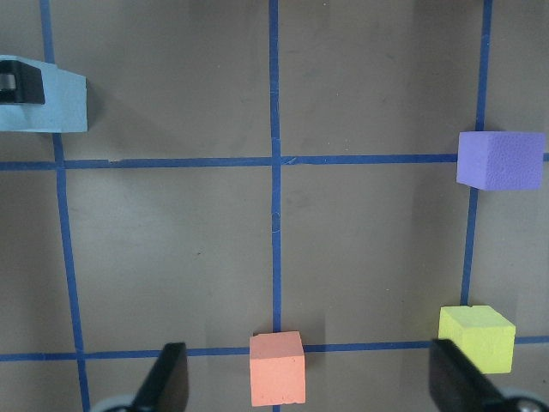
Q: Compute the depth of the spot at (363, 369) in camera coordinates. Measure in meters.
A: 0.511
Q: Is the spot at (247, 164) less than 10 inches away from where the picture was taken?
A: no
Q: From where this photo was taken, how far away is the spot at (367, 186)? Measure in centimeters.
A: 46.6
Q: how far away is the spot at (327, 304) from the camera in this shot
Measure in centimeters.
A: 49.2
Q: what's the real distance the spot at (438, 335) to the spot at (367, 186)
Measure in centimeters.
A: 21.6
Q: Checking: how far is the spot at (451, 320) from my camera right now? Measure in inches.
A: 18.6
